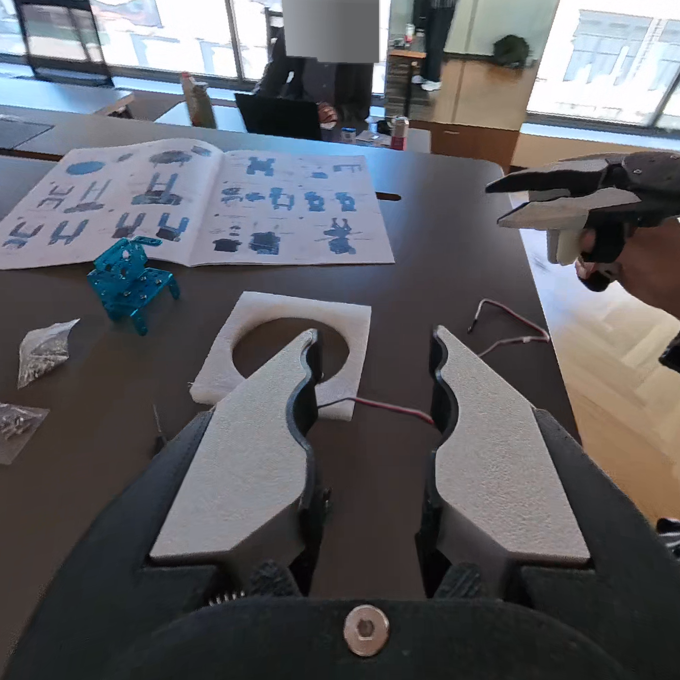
The camera is separated from the spot at (71, 40) by 239 cm.
The distance between the lens and the spot at (36, 166) is 56 cm.
Measured in 3D, the distance from the spot at (71, 40) to the spot at (36, 166) is 254 cm.
